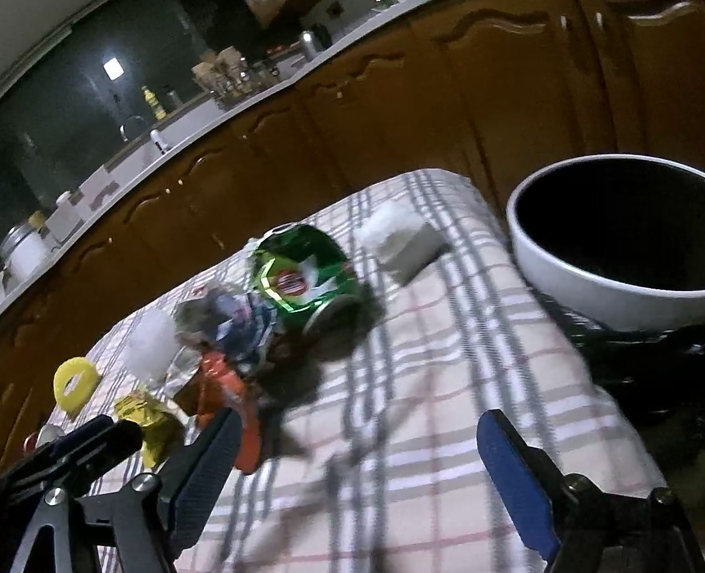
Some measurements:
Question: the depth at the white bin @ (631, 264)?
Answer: 0.237 m.

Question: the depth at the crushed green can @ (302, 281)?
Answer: 0.239 m.

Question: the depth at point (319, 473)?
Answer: 0.157 m.

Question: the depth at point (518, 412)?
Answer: 0.129 m.

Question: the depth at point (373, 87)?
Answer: 0.941 m.

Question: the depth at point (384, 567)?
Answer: 0.104 m.

